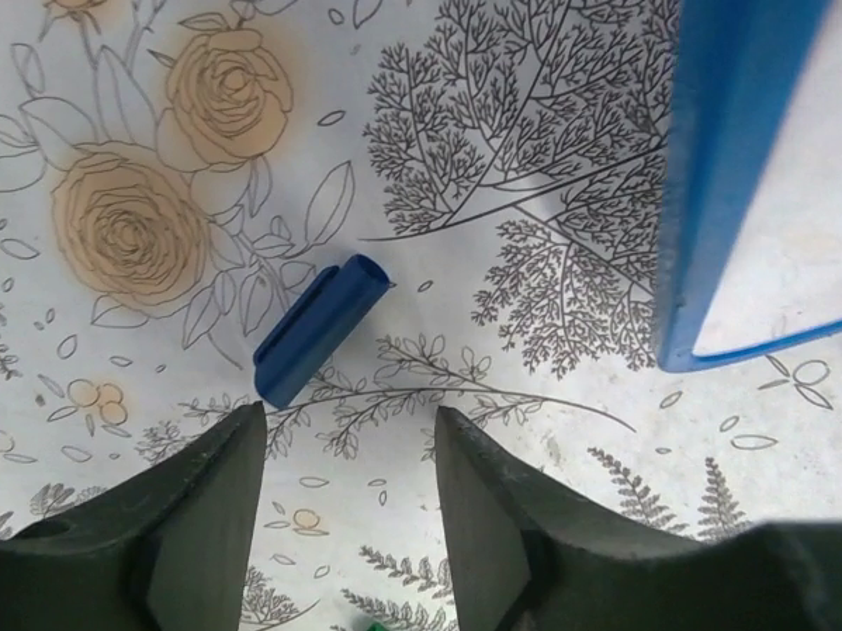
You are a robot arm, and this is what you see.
Figure out the length of the blue cap near column 346, row 288. (Unit: centimetres) Roughly is fine.
Answer:
4 centimetres
narrower than 3.3 centimetres, the blue cap near column 346, row 288? (Y/N)
Answer:
Y
